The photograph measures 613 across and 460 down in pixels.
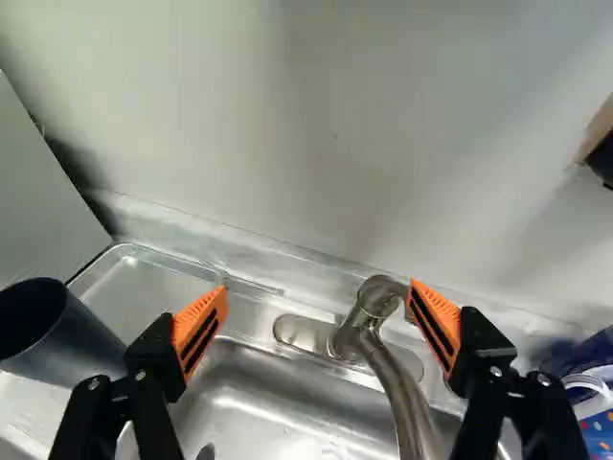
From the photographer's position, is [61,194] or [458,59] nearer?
[458,59]

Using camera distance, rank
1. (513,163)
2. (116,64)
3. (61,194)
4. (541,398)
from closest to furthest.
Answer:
(541,398) → (513,163) → (116,64) → (61,194)

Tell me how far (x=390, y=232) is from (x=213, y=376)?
45.8cm

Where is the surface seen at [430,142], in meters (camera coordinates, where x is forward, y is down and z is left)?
(0.244, -0.103, -0.123)

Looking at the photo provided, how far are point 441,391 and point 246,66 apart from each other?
1.736 ft

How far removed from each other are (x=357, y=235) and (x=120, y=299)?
1.414 ft

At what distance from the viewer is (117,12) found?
231 millimetres

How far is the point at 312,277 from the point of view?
426 millimetres

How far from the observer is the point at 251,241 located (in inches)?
16.36

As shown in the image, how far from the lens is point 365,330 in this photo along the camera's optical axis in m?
0.29

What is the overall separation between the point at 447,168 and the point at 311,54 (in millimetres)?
186

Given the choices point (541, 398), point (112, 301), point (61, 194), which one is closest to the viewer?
point (541, 398)

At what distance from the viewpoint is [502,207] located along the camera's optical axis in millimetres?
273

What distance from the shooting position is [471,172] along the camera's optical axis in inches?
10.03

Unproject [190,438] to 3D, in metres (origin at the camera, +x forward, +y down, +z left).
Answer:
(0.427, 0.379, 0.237)

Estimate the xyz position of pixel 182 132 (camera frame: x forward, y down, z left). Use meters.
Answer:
(0.314, -0.146, 0.183)

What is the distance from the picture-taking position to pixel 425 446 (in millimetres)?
156

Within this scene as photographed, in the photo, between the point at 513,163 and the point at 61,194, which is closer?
the point at 513,163

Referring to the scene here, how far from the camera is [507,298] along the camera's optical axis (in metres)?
0.38

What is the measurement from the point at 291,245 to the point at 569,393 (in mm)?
486

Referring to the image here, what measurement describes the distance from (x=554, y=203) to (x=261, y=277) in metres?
0.45

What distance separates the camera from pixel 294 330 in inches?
15.85

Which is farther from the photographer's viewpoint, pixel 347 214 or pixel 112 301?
pixel 112 301
